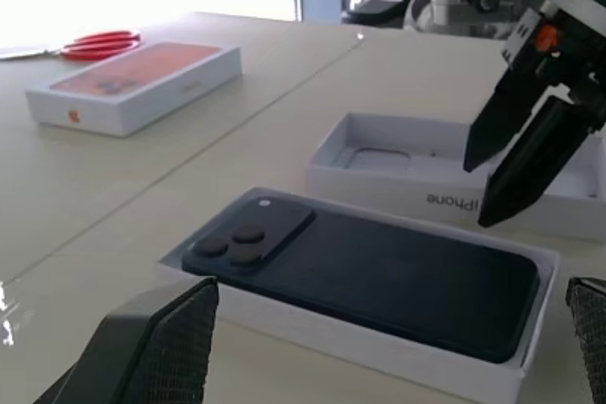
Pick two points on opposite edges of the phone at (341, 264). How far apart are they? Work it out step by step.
True span ≈ 15.5 cm
Opposite edges: (207, 228), (527, 314)
Span in the image = √((527 − 207)² + (314 − 228)²) = 331 px
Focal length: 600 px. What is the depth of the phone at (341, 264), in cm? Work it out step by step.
Distance = focal length × true span / span in the image = 600 × 15.5 / 331 = 28.1 cm
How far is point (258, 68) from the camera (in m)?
0.60
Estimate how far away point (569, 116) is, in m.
0.28
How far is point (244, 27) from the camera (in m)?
0.75
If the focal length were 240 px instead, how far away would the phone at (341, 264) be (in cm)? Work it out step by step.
Distance = focal length × true span / span in the image = 240 × 15.5 / 331 = 11.2 cm
